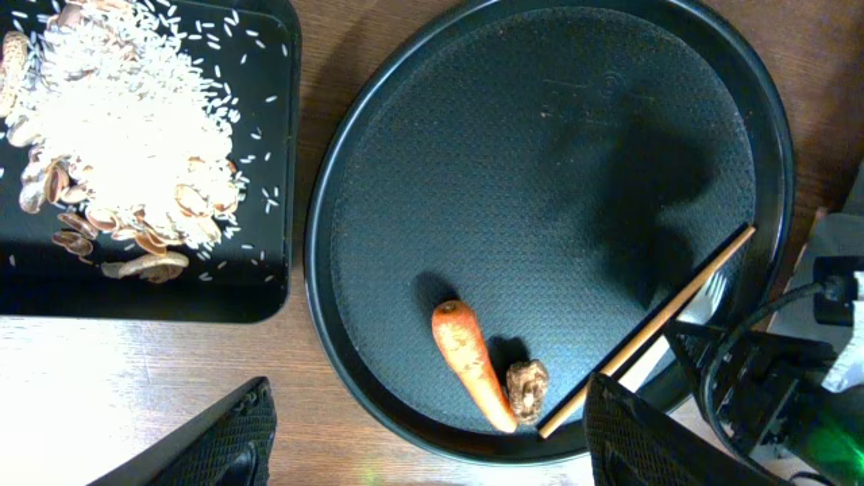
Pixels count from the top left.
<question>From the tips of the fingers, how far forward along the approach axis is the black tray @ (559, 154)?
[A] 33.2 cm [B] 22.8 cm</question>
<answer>B</answer>
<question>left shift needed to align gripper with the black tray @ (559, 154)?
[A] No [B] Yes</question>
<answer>A</answer>
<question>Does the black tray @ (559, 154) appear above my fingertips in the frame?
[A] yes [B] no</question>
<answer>A</answer>
